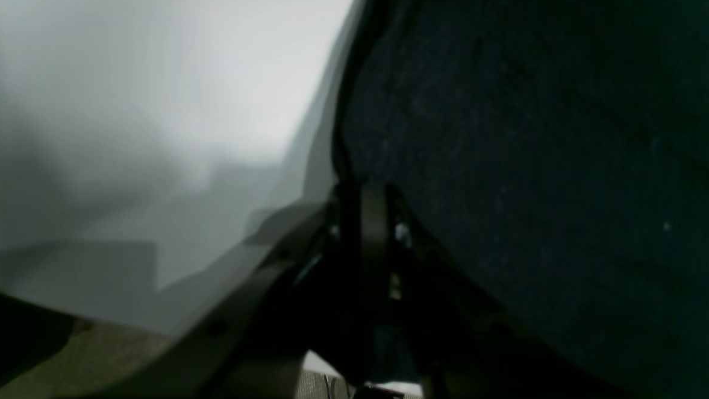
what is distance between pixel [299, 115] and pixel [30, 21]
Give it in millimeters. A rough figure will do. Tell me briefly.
About 88mm, straight-line.
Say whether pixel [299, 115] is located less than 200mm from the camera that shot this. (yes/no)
yes
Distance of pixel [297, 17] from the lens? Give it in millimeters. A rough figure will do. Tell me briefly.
About 122mm.
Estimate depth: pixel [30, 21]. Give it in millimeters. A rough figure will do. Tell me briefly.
105mm from the camera.
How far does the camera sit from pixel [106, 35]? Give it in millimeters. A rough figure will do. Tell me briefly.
Close to 110mm.
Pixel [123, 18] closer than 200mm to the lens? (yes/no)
yes
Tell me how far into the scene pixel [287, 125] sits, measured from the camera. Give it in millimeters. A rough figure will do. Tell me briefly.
Roughly 125mm from the viewpoint.
